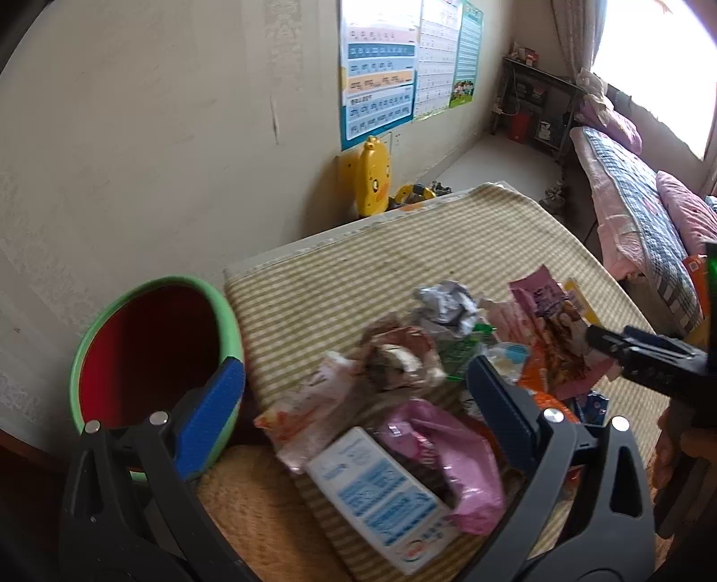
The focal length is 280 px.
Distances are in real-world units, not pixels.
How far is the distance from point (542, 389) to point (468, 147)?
1.83m

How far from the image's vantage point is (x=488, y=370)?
0.09 metres

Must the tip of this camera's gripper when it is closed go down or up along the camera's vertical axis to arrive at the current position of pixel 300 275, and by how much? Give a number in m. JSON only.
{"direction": "up", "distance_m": 0.043}

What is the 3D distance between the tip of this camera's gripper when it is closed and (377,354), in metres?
0.06

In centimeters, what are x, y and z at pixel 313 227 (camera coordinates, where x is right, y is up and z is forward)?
(-11.6, 14.7, 72.9)

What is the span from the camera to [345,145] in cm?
65.6

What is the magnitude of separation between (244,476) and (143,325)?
26.3 cm

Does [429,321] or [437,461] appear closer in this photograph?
[437,461]

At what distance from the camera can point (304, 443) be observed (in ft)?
0.58

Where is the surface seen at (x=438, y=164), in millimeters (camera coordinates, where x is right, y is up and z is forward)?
(416, 603, 1277)

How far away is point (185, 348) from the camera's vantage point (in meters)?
0.36

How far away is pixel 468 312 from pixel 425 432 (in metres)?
0.11

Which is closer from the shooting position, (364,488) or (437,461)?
(364,488)

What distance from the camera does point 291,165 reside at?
0.55m

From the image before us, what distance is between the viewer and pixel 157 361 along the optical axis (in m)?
0.33

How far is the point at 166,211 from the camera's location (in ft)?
1.18

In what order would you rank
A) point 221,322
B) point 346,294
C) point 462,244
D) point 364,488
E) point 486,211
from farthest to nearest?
point 486,211 → point 462,244 → point 346,294 → point 221,322 → point 364,488

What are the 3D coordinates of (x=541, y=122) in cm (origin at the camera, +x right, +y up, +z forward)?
(158.5, 137.5, 168.2)

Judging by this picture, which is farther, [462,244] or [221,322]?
[462,244]

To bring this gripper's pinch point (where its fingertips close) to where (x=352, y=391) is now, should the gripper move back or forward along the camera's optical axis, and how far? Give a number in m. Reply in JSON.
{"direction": "forward", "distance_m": 0.071}

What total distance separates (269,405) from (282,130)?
486 mm

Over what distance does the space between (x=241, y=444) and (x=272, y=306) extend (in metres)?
0.15

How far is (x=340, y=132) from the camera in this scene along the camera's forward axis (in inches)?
24.13

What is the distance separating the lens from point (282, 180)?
55.0 cm

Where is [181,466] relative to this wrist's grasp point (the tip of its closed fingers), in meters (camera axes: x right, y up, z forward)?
(-0.051, -0.019, -0.076)

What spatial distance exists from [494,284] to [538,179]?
5.605 feet

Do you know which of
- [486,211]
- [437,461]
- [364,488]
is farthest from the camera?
[486,211]
